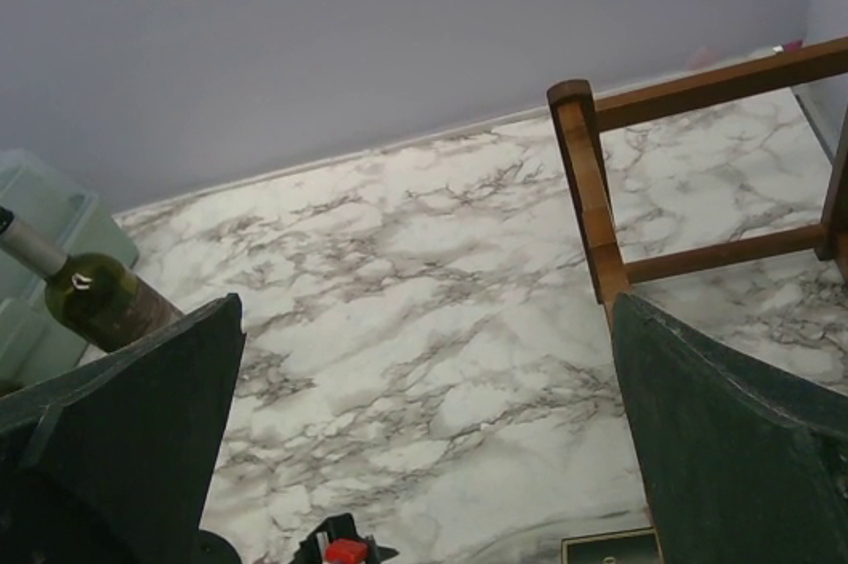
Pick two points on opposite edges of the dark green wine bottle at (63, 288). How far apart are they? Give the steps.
Physical size ≈ 6.1 cm
Edge pixels: (49, 309), (90, 253)
Size in pixels = √((90 − 49)² + (309 − 253)²) = 69 px
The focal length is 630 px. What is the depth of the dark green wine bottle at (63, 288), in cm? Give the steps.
Distance from the camera = focal length × physical size / size in pixels = 630 × 6.1 / 69 = 55.7 cm
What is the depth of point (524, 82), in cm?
79.5
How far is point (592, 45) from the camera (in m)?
0.755
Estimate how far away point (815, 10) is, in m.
0.706
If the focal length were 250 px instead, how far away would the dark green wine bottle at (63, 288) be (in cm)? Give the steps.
Distance from the camera = focal length × physical size / size in pixels = 250 × 6.1 / 69 = 22.1 cm
